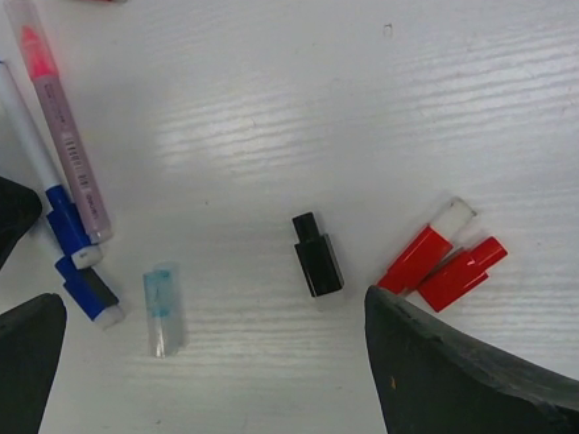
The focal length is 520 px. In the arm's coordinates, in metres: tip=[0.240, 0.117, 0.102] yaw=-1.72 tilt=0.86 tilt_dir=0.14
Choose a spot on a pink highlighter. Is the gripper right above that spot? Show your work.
Pink highlighter: pixel (21, 9)
Going straight down, the gripper lands at: (277, 270)
Error right in the image: about -0.117 m
Error up in the image: about 0.120 m
Image right, in the arm's axes = (cos(yaw), sin(yaw)) = (cos(-1.72), sin(-1.72)) = (-0.149, -0.989)
Image up, in the arm's axes = (-sin(yaw), cos(yaw)) = (0.989, -0.149)
Move = error right * image right + error up * image up = -0.117 * (-0.149, -0.989) + 0.120 * (0.989, -0.149) = (0.136, 0.098) m
New position = tip + move = (0.240, 0.117) + (0.136, 0.098) = (0.376, 0.215) m
Distance to move = sqrt(0.136^2 + 0.098^2) = 0.168 m
Lined up (within 0.02 m)? 0.168 >= 0.02, so no
